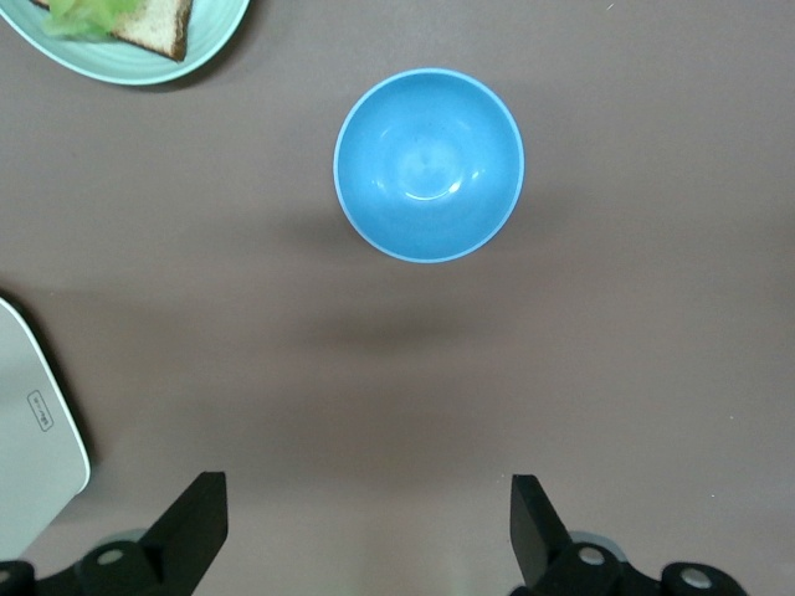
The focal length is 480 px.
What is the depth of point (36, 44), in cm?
33.2
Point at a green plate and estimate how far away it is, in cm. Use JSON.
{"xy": [112, 61], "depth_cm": 34.9}
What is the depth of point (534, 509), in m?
0.126
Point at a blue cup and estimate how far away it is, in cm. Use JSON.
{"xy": [429, 154], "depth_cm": 37.3}
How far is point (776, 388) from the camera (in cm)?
46.3
